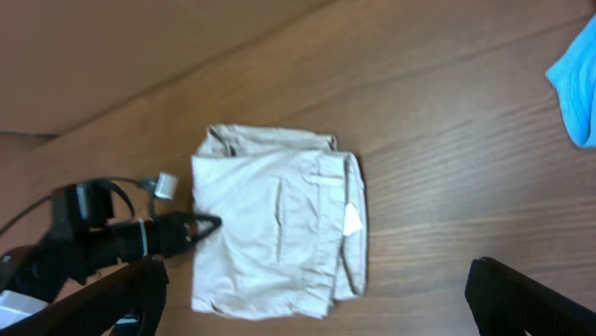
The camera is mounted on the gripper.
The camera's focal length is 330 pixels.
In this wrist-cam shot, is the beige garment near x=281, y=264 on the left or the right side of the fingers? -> Left
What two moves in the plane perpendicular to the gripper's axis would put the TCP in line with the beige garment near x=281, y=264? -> Left 5.6 centimeters, down 28.5 centimeters
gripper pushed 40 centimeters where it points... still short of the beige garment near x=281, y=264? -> No
